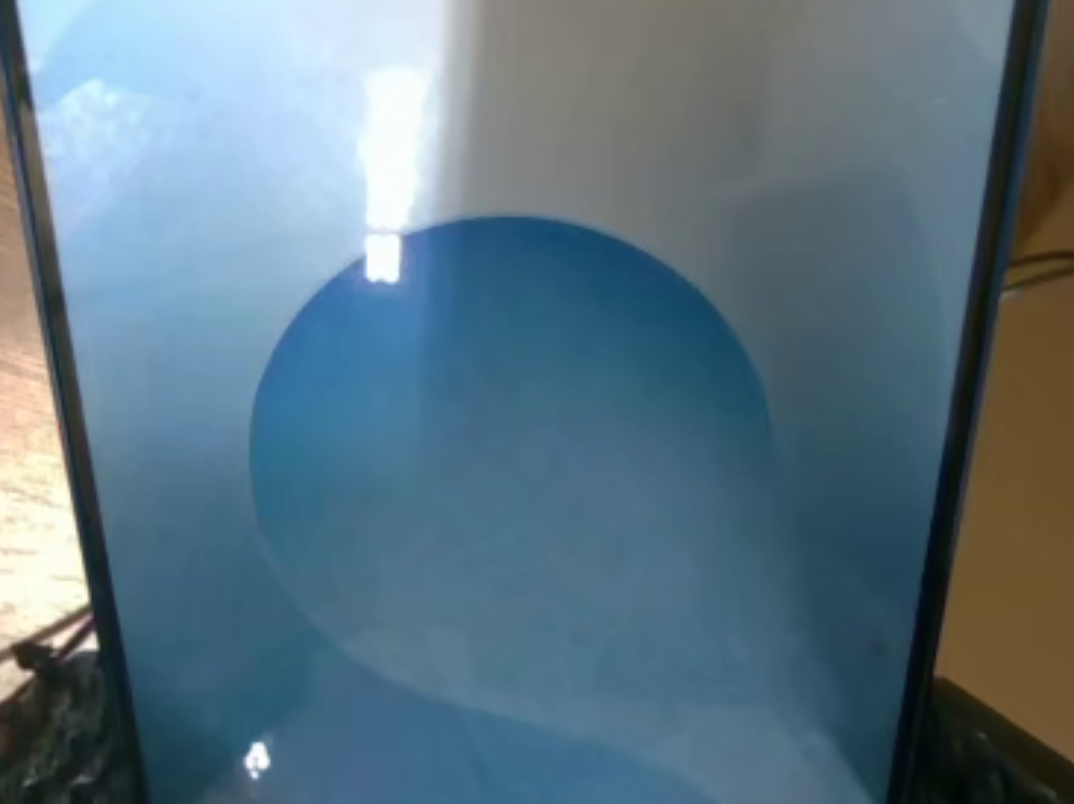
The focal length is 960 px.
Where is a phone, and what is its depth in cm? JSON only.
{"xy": [514, 148], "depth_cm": 6.9}
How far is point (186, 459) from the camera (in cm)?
7.7
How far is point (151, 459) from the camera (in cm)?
7.7
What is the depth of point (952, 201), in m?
0.069
